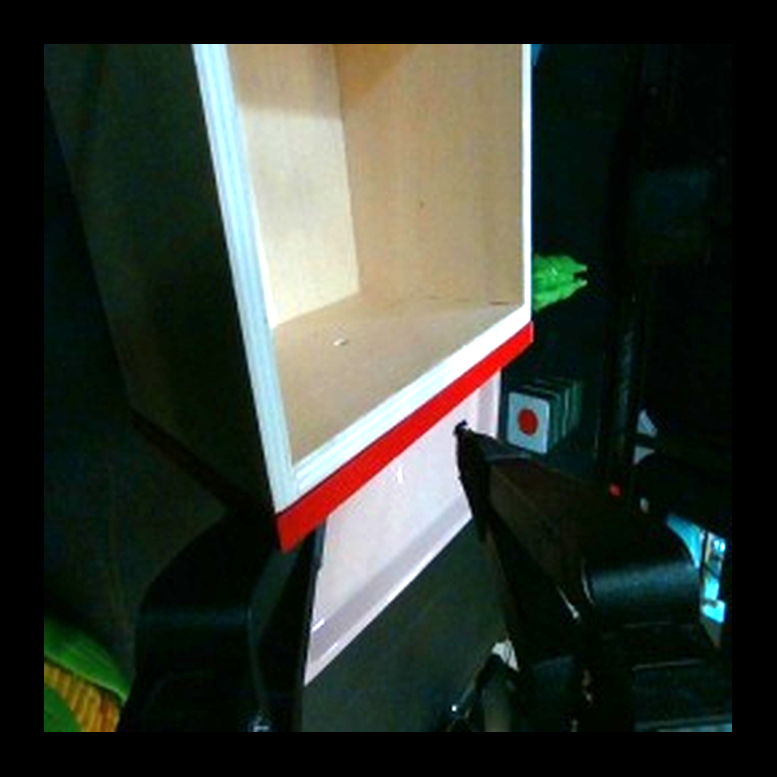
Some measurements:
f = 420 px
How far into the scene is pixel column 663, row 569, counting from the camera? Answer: 3 inches, roughly.
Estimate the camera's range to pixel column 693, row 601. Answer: 3 inches or so.
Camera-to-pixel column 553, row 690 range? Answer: It's roughly 4 inches from the lens.
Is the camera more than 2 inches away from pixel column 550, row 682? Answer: yes
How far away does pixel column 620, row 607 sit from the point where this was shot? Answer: Roughly 3 inches.
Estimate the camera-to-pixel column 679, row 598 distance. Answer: I'd say 3 inches.
